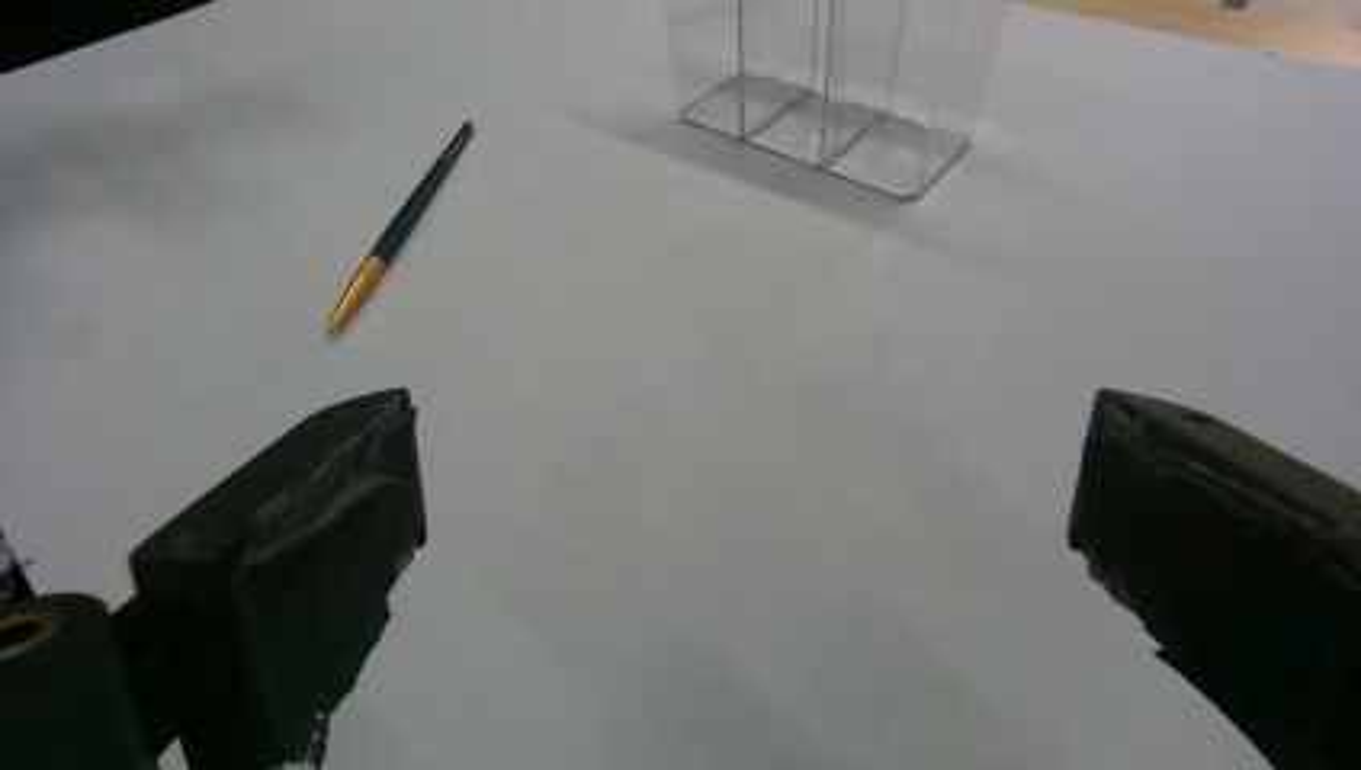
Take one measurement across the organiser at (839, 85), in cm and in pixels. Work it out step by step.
Physical size ≈ 13.2 cm
Opposite edges: (675, 99), (980, 99)
Apparent size = 980 − 675 = 305 px
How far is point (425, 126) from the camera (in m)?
0.35
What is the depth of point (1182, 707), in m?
0.15
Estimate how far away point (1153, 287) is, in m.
0.24
